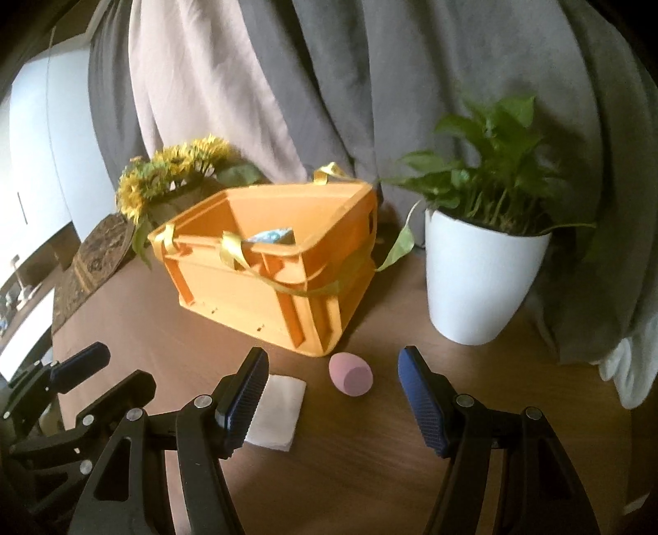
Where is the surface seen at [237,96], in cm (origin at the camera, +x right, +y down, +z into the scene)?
(-18.9, -37.2, 37.5)

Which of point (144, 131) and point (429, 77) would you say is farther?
point (144, 131)

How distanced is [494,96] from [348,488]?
0.437 metres

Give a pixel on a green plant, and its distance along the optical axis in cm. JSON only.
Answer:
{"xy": [503, 154], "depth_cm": 13.3}

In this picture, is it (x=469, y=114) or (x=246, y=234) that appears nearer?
(x=469, y=114)

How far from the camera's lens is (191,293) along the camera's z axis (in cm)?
36.1

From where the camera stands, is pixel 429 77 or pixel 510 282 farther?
pixel 429 77

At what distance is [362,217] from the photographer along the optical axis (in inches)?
11.35

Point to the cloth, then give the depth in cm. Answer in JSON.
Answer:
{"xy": [278, 412], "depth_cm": 22.5}

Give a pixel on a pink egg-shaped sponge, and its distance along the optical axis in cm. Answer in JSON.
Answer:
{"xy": [351, 373], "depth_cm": 22.6}

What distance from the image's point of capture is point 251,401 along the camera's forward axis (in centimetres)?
8.9

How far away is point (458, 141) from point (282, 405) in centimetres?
39.9

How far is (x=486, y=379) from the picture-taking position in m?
0.224

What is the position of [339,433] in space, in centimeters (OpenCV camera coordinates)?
(0.7, 13.9, 20.7)

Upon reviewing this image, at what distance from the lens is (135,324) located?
1.195 ft

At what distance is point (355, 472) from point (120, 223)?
119.9 cm

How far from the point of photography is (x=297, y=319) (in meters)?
0.263

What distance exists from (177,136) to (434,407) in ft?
2.283

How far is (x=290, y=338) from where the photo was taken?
267mm

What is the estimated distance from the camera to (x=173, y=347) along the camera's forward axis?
31.3 cm
